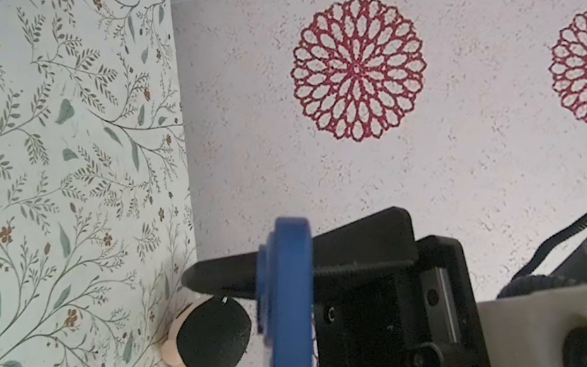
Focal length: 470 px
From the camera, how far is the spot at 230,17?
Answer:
77.4 centimetres, roughly.
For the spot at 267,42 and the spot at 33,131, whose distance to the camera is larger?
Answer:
It's the spot at 267,42.
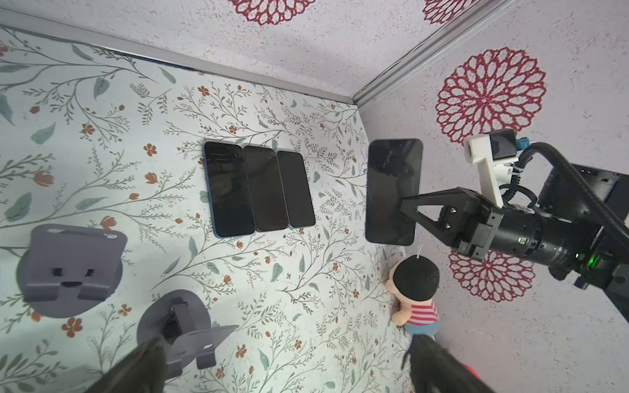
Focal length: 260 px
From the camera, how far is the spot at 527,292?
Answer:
64.0 centimetres, roughly.
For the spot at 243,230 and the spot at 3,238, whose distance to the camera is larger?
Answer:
It's the spot at 243,230.
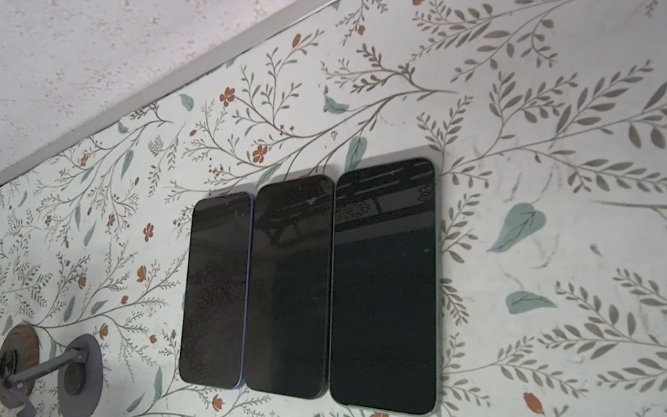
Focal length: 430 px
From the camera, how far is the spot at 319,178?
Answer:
31.4 centimetres, roughly.
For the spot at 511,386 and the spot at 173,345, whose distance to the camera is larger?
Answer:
It's the spot at 173,345.
